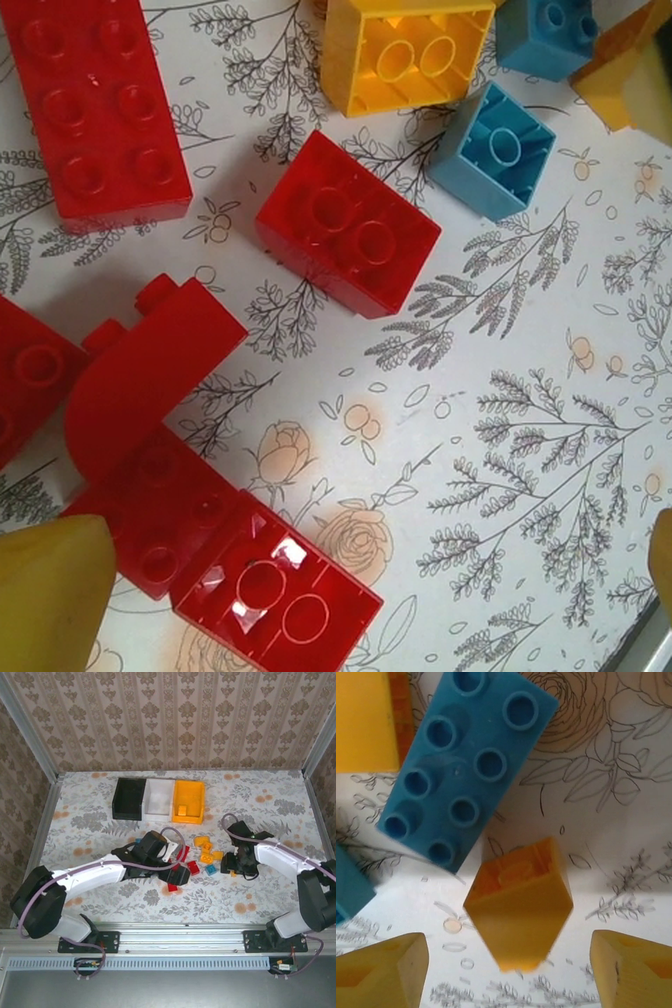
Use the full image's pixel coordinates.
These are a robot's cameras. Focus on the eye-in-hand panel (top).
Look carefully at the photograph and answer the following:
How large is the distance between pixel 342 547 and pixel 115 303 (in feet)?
0.326

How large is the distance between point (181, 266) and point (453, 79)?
10.9cm

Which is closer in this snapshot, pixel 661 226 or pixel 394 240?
pixel 394 240

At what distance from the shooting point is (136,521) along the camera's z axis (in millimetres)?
131

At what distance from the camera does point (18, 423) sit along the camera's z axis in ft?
0.413

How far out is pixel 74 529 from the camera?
8.6cm

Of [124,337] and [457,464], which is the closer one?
[124,337]

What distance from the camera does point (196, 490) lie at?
13.6 centimetres

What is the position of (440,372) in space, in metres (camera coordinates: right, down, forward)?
(0.037, 0.013, 0.188)

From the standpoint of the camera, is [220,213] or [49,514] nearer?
[49,514]

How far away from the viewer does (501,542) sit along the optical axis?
193mm

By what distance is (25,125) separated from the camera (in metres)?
0.148

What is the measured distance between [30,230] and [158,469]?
0.072 metres

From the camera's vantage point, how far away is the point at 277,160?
0.172 m

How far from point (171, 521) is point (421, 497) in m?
0.085

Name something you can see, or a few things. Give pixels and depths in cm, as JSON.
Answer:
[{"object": "small blue brick", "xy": [495, 149], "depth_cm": 18.4}, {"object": "yellow brick", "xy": [402, 56], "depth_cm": 16.5}, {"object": "red brick", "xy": [277, 601], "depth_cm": 14.1}]

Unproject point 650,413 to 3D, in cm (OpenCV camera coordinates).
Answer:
(13.5, 3.3, 22.4)

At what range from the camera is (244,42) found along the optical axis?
17.0cm
